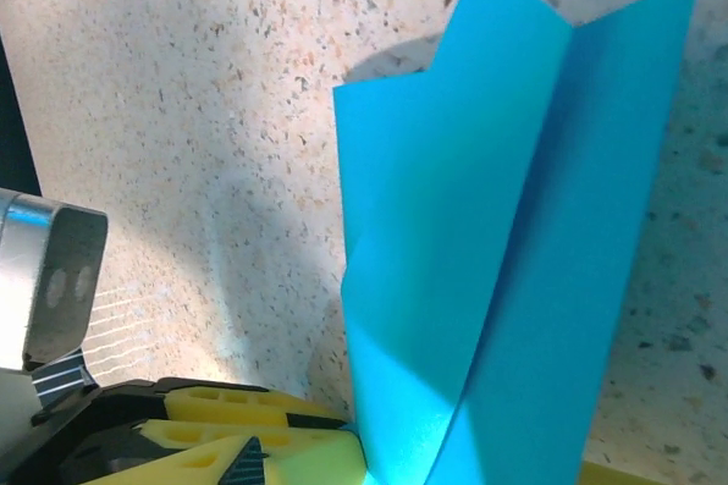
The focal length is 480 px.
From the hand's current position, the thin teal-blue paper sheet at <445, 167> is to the right.
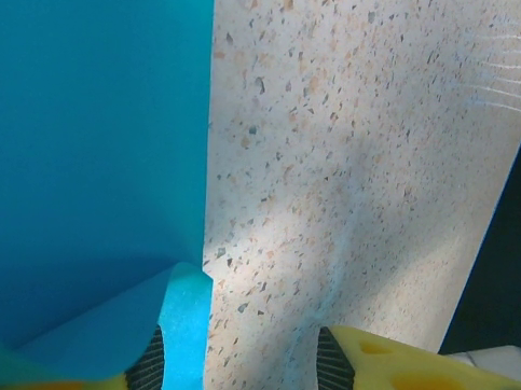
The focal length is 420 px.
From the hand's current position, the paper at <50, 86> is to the left.
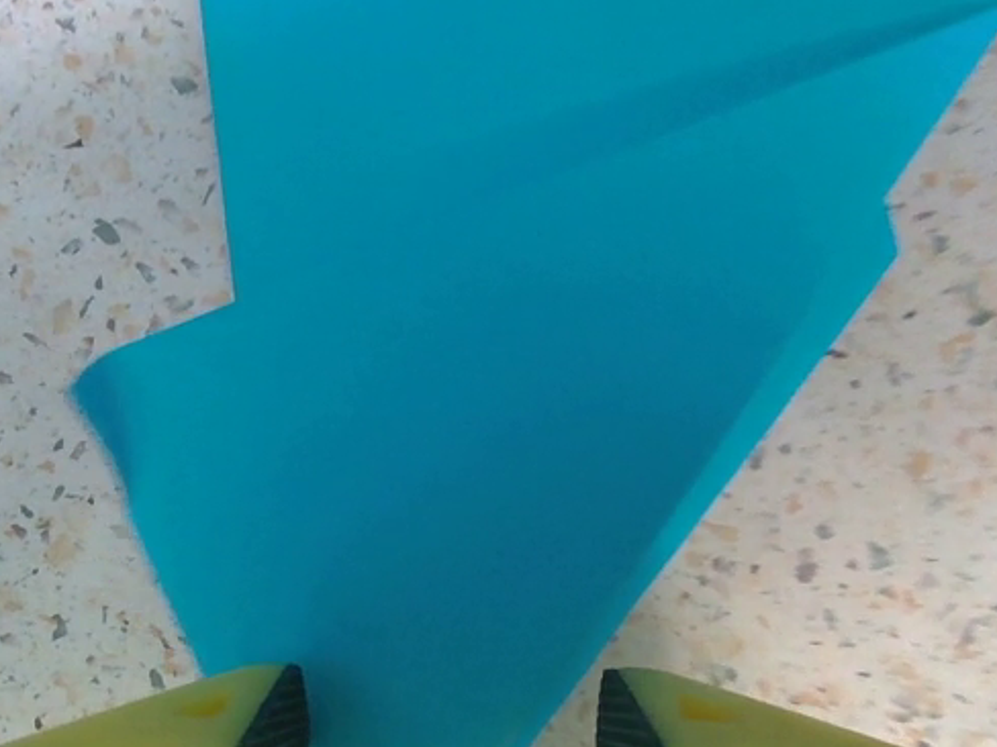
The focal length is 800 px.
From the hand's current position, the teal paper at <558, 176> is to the right.
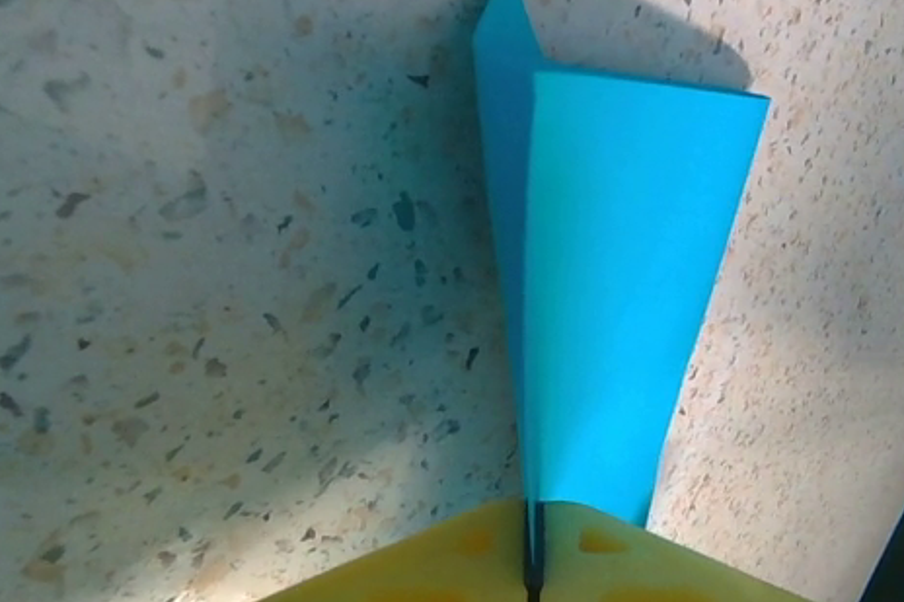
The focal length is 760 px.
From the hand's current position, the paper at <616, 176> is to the right.
